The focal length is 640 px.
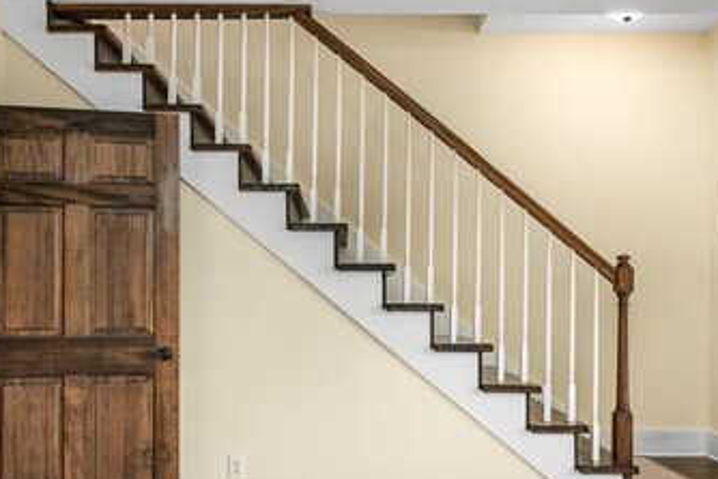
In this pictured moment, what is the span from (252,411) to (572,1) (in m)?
2.85

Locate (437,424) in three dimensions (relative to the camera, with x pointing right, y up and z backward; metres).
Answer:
(0.42, -1.01, -3.44)

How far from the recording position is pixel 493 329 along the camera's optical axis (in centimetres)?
444

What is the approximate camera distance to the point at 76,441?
3163mm

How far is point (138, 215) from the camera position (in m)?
3.28

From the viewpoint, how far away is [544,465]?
3399mm

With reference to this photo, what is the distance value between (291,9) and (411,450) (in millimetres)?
2506

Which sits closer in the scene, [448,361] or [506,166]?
[448,361]

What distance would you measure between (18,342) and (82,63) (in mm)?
1561

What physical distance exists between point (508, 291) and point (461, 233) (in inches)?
20.2

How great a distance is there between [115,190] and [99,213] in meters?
0.14

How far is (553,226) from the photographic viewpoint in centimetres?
345

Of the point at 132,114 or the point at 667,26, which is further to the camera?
the point at 667,26

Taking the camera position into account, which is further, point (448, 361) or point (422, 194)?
point (422, 194)

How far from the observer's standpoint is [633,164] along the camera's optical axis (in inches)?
181

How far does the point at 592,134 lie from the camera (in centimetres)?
459

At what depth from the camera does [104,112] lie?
3286mm

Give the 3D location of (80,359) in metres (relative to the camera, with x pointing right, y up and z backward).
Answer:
(-1.40, -0.61, -3.19)

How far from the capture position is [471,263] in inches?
175

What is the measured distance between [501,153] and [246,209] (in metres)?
1.97

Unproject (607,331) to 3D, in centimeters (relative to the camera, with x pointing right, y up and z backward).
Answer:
(174, -66, -451)
